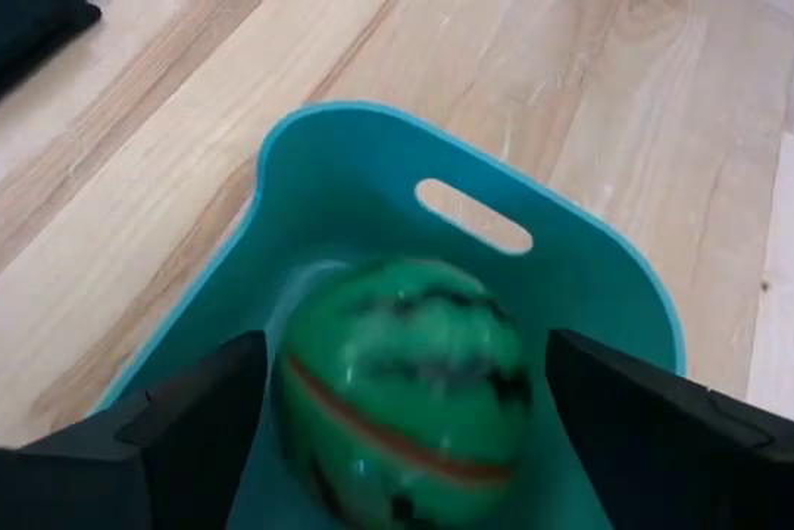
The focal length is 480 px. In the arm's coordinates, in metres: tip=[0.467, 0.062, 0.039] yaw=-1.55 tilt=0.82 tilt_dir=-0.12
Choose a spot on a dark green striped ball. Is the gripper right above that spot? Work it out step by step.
Dark green striped ball: pixel (400, 386)
Spot straight below the gripper: (405, 348)
Offset right in the picture ~ -0.004 m
Offset up in the picture ~ -0.011 m
Picture right, in the arm's axes = (cos(yaw), sin(yaw)) = (cos(-1.55), sin(-1.55)) = (0.021, -1.000)
Picture up, in the arm's axes = (-sin(yaw), cos(yaw)) = (1.000, 0.021)
Move = offset right * picture right + offset up * picture up = -0.004 * (0.021, -1.000) + (-0.011) * (1.000, 0.021) = (-0.011, 0.004) m
New position = tip + move = (0.467, 0.062) + (-0.011, 0.004) = (0.456, 0.066) m
Length of the move = sqrt((-0.011)**2 + 0.004**2) = 0.012 m
Lined up (within 0.02 m)? 0.012 < 0.02, so yes
